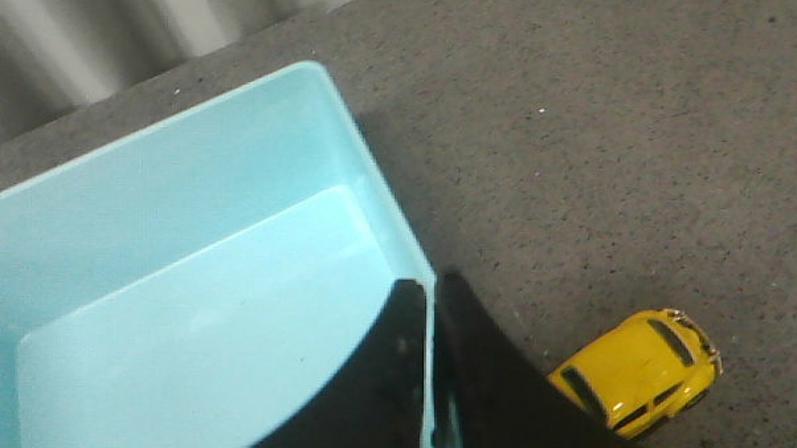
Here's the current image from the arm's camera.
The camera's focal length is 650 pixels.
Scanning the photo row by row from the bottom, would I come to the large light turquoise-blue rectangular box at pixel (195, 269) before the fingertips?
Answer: No.
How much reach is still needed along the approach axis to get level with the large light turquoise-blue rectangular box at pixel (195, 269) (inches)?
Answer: About 9.8 inches along the axis.
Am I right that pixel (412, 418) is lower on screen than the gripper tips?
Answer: Yes.
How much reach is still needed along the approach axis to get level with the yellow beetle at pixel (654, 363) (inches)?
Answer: About 5.9 inches along the axis.
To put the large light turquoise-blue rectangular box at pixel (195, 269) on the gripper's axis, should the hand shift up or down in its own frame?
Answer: In the gripper's frame, the vertical direction toward the large light turquoise-blue rectangular box at pixel (195, 269) is down.
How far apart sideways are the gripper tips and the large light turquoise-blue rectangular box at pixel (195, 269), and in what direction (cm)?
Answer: 13.2 centimeters to the left or so.
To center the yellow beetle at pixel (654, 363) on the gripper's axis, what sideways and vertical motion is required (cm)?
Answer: Aligning the claw with the yellow beetle at pixel (654, 363) in the gripper's own frame takes 10.7 centimeters to the right and 11.5 centimeters down.
